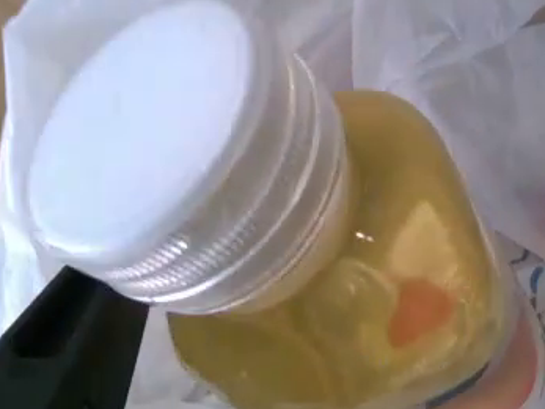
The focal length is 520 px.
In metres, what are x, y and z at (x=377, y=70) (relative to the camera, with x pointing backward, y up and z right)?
(-0.216, 0.057, 0.045)

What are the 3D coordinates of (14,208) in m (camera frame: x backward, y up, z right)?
(-0.157, -0.001, -0.074)

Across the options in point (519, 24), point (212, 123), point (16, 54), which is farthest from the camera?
point (519, 24)

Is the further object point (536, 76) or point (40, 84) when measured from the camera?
point (536, 76)

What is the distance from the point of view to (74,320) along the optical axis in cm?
8.9

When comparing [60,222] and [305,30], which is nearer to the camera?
[60,222]

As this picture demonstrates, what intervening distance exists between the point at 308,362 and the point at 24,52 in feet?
0.430

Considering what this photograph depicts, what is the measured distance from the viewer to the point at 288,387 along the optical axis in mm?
78

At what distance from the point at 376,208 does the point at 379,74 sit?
15.8cm

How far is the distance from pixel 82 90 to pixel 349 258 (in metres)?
0.041

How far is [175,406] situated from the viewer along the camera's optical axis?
0.243 m

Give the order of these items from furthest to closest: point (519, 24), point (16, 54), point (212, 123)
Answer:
point (519, 24) > point (16, 54) > point (212, 123)

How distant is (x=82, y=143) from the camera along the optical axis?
6.4 centimetres

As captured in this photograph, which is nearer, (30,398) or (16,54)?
(30,398)

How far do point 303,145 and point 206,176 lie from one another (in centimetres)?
1.2

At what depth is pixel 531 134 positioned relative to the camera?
197 millimetres

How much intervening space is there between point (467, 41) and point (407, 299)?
0.168 meters

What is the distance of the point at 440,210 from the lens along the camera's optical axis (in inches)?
2.81

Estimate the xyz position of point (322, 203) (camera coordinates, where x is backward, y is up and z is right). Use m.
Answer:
(-0.063, 0.000, 0.006)

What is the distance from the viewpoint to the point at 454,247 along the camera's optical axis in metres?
0.070

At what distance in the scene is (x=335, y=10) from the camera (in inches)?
7.48

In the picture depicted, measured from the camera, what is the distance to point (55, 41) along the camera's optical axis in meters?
0.158
